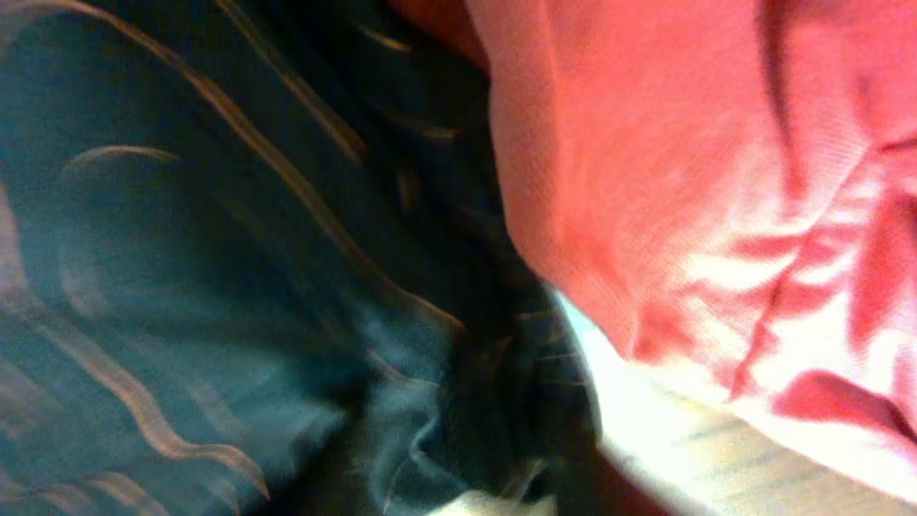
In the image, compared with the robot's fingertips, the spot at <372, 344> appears higher.
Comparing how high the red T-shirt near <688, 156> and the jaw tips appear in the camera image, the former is higher.
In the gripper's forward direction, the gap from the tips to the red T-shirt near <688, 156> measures 7 millimetres.
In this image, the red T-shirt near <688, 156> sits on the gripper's right.
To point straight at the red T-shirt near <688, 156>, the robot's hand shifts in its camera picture up.
